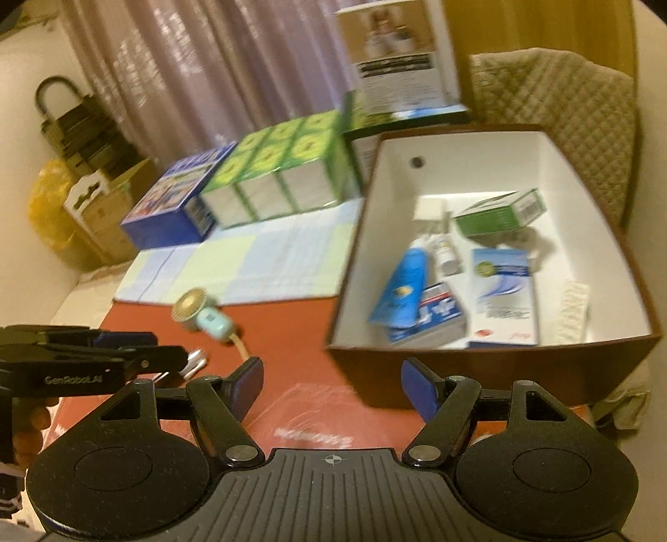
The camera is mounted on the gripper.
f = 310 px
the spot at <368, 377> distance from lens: 22.3 centimeters
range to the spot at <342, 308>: 23.3 centimeters
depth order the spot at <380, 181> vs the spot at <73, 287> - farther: The spot at <73, 287>
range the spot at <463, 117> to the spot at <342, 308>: 36.4 centimeters
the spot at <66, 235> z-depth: 120.6 centimeters
